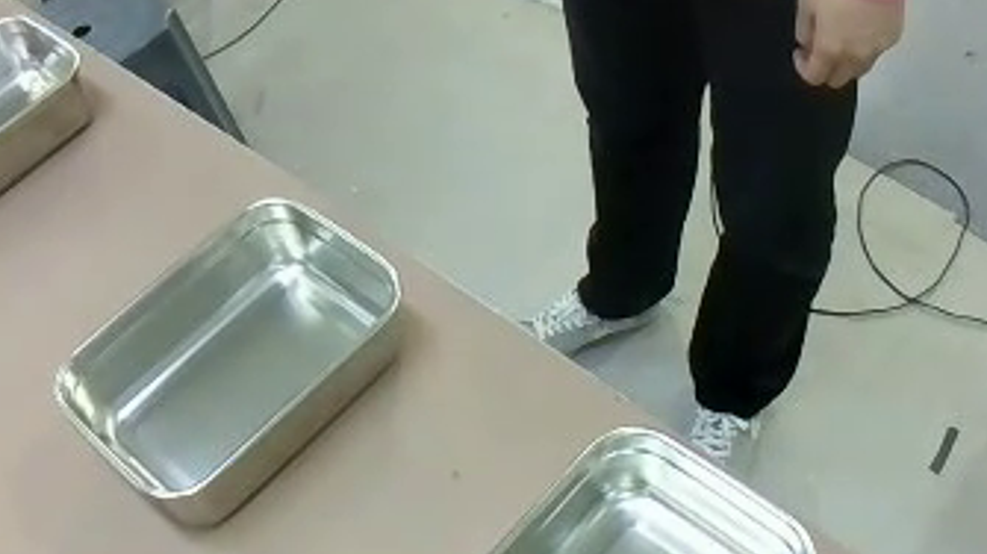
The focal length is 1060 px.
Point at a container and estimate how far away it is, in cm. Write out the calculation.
Pixel: (234, 360)
Edge pixels: (118, 467), (356, 242)
Size in pixels = sqrt((356 - 118)**2 + (467 - 242)**2) = 328 px
Real size ~ 18.9 cm
Distance from the camera = focal length * real size / size in pixels = 1060 * 18.9 / 328 = 61.1 cm
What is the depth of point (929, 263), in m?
1.69
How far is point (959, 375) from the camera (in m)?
1.57
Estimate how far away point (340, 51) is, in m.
2.19
